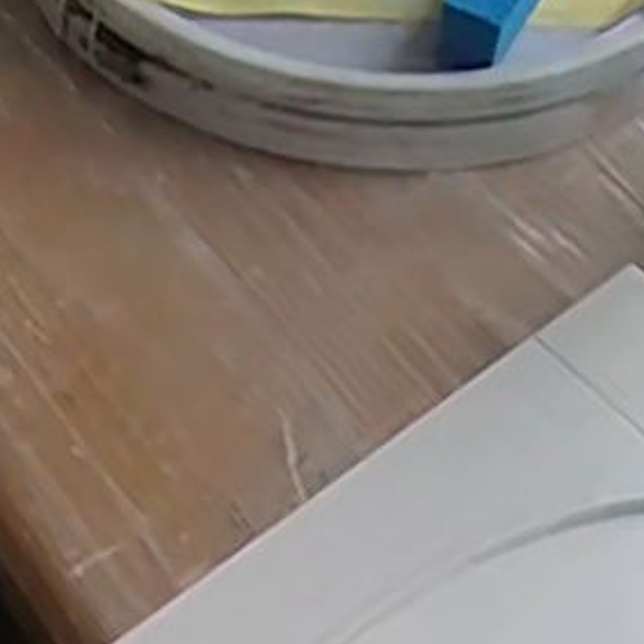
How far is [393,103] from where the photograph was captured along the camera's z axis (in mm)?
498

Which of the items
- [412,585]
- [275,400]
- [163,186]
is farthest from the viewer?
[163,186]

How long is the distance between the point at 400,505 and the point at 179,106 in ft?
0.580

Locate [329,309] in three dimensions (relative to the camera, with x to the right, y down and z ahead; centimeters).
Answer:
(0.3, -0.4, 47.1)

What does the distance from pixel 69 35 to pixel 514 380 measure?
8.54 inches

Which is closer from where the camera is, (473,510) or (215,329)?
(473,510)

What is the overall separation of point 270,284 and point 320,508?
9.0cm

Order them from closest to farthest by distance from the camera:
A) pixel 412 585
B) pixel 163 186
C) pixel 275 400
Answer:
pixel 412 585 → pixel 275 400 → pixel 163 186

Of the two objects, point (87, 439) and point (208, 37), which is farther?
point (208, 37)

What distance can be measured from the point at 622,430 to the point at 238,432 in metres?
0.118

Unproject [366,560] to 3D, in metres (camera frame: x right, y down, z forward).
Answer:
(0.012, 0.068, 0.406)

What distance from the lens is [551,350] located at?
0.458 m

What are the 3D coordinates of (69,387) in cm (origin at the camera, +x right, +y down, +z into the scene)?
(-8.1, 2.1, 44.4)

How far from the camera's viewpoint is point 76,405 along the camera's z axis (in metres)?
0.441

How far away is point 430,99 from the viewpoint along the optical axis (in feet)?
1.636

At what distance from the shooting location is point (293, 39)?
1.693ft

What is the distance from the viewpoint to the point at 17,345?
45.0 cm

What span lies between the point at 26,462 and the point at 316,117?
0.531ft

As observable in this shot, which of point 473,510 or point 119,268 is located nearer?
point 473,510

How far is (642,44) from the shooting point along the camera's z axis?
522 mm

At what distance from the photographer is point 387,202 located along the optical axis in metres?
0.502

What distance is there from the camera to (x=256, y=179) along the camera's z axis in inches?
19.72

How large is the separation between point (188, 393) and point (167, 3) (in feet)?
0.518
